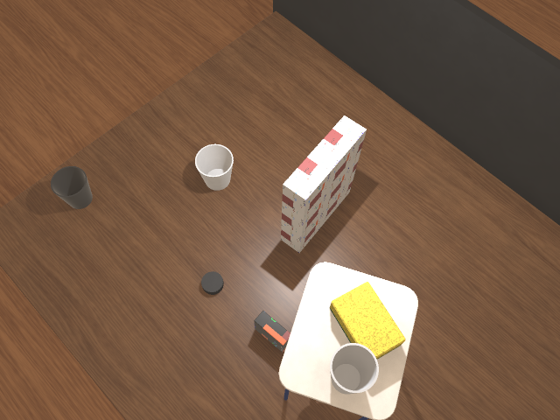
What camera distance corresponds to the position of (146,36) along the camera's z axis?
2757mm

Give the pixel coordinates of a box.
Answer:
(272, 331)

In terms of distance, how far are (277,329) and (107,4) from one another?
2.376 meters

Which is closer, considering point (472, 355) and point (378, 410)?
point (378, 410)

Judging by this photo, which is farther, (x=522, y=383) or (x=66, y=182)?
(x=66, y=182)

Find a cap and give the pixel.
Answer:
(212, 283)

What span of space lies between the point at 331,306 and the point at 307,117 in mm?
660

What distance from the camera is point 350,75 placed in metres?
1.466

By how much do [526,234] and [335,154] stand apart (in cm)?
54.3

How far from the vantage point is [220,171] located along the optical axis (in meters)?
1.325

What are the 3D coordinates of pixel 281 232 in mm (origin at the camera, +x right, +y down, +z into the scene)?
(3, 50, 1212)

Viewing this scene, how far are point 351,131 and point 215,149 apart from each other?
0.355 meters

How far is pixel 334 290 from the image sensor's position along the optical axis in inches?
35.63

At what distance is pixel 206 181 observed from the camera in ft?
4.146

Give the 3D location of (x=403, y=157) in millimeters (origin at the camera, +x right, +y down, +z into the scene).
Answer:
(309, -132, 1355)

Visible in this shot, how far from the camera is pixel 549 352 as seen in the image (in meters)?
1.146

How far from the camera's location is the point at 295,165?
4.394ft

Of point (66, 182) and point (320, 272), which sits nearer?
point (320, 272)

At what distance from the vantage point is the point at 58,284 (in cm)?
119.7
